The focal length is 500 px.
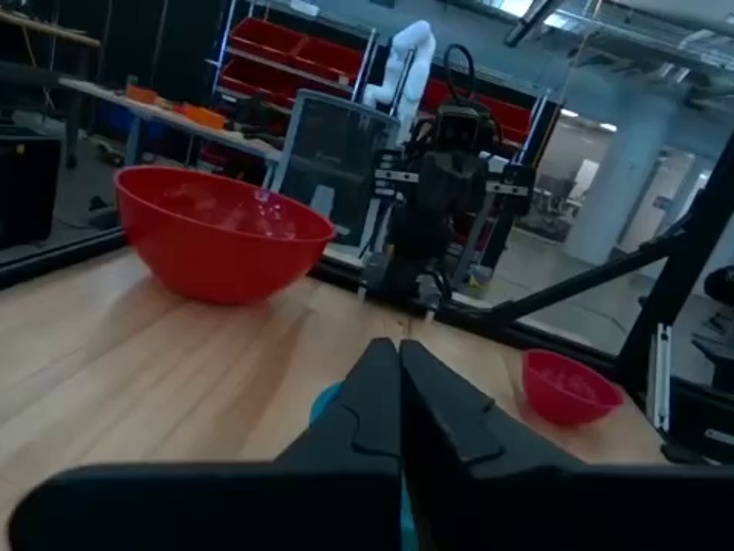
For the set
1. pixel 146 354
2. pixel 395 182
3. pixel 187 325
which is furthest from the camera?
pixel 395 182

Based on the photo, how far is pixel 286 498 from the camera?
0.035m

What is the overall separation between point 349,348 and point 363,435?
51.6 cm

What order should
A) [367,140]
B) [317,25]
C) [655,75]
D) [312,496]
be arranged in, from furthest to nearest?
[655,75]
[317,25]
[367,140]
[312,496]

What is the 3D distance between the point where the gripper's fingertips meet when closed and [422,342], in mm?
566

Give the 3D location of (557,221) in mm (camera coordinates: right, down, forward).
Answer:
(1808, -516, 4725)

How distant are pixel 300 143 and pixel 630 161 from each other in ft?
12.097

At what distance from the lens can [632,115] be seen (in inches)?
178.58

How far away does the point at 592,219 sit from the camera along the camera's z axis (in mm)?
4708

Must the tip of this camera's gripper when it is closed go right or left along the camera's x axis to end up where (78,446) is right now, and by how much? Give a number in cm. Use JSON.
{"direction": "left", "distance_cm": 19.6}

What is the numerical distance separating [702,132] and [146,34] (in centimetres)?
474.7

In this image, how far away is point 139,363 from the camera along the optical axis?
1.381 feet

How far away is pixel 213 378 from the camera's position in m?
0.435

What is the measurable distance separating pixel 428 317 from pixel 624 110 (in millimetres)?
4688

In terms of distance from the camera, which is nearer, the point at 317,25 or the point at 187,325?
the point at 187,325

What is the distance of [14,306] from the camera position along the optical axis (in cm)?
44.1

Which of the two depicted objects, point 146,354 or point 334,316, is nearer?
point 146,354

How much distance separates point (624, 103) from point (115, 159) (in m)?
4.371

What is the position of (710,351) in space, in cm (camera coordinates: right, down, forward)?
(93.8, 20.7, 134.9)

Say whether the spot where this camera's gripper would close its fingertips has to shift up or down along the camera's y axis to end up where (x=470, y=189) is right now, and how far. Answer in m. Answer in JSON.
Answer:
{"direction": "up", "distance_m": 0.112}

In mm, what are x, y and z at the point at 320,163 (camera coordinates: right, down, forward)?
(-207, -495, 2185)

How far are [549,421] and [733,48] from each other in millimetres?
4828

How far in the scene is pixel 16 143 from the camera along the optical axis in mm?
2101

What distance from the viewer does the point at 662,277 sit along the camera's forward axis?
713 mm

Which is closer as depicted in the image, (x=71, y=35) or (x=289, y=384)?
(x=289, y=384)

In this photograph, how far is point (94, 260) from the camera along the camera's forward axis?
582 mm

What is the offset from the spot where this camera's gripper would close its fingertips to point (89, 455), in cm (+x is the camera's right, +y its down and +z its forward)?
(-18.7, 9.5, 20.2)
